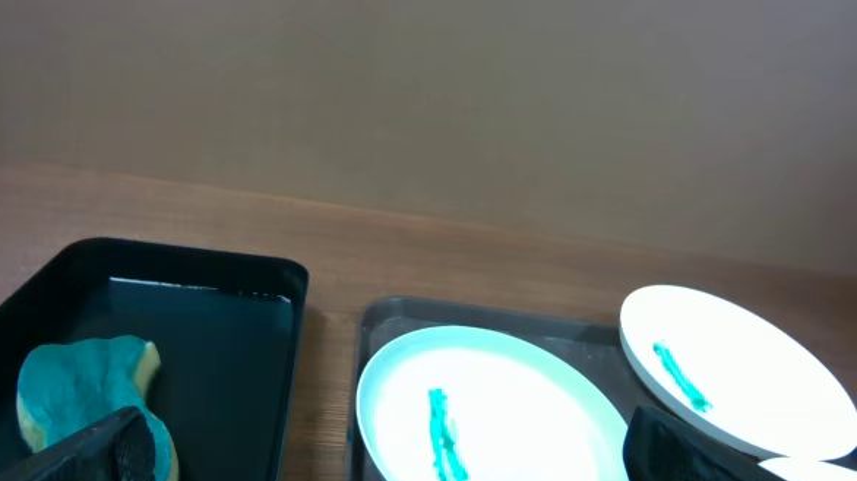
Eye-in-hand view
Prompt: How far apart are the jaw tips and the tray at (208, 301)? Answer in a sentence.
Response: The gap between the jaw tips and the tray at (208, 301) is about 329 mm.

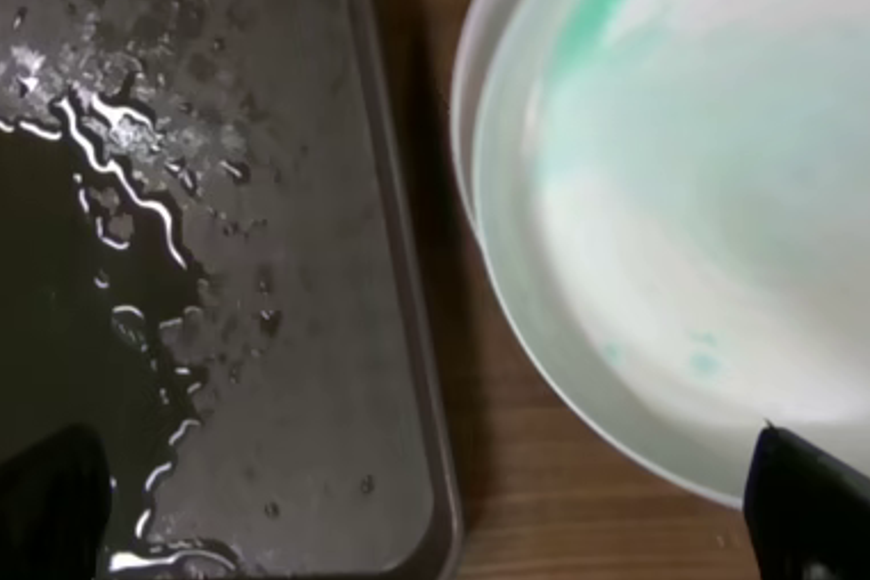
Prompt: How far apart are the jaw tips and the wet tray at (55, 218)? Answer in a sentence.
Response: The gap between the jaw tips and the wet tray is about 242 mm.

